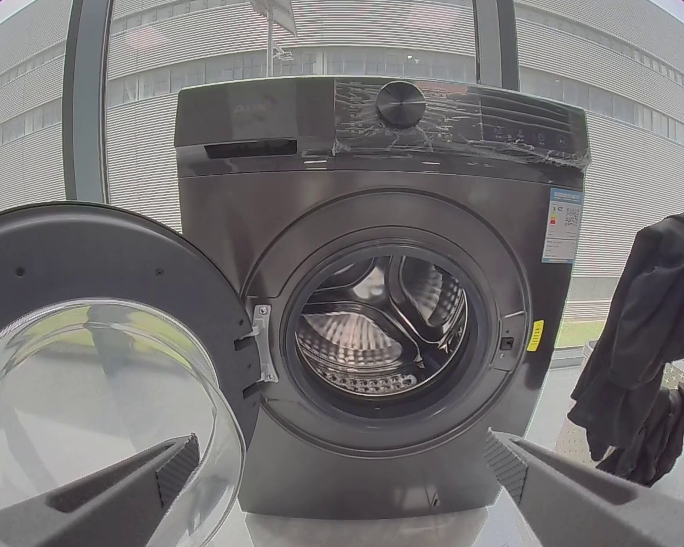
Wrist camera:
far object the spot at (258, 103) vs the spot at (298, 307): spot at (298, 307)
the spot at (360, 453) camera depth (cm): 49.6
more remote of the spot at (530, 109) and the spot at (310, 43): spot at (310, 43)
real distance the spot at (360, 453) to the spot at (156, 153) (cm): 115.0
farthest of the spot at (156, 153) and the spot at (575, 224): spot at (156, 153)
